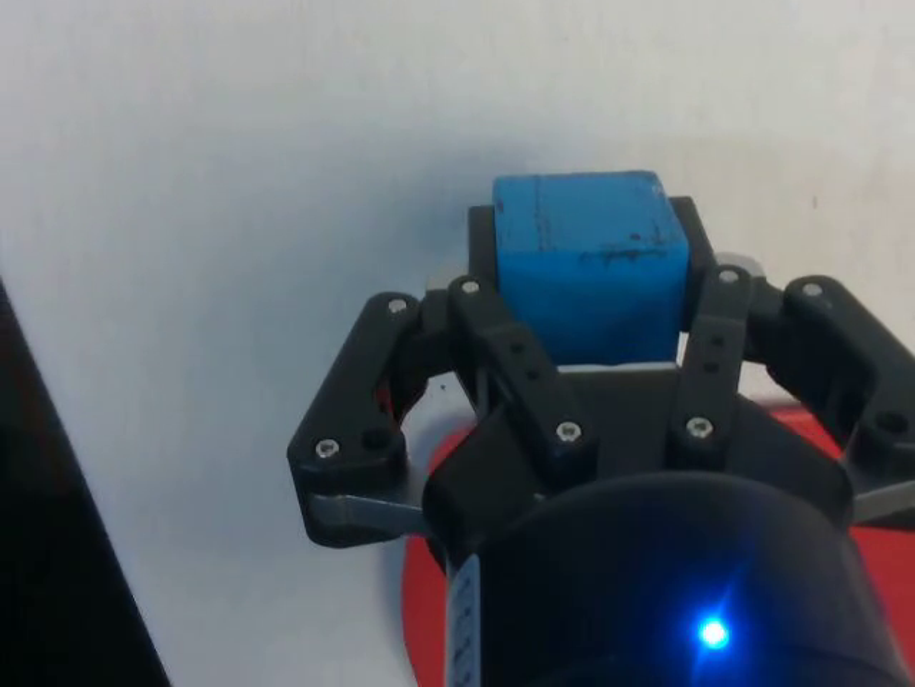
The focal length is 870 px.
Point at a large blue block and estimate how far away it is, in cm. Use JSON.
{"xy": [564, 285], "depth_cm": 19.4}
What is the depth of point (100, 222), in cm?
34.6
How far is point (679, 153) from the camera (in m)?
0.325
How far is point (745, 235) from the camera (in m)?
0.343
